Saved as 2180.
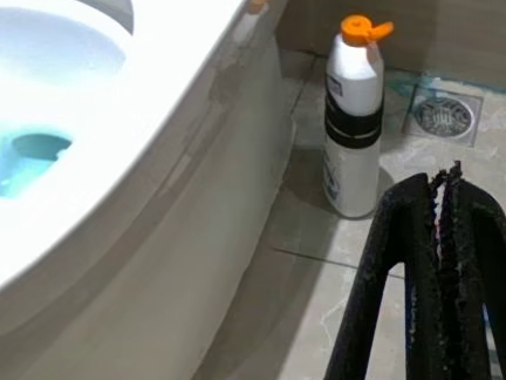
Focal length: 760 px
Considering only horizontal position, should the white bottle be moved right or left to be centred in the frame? left
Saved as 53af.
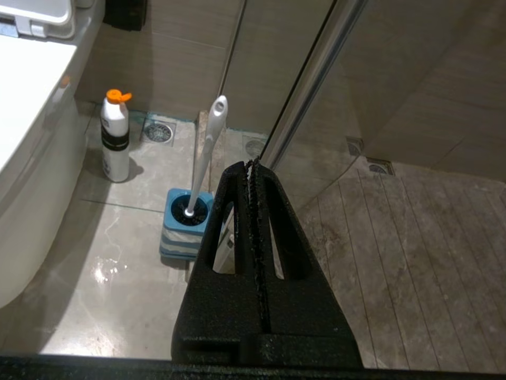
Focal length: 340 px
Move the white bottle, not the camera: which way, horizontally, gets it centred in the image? right
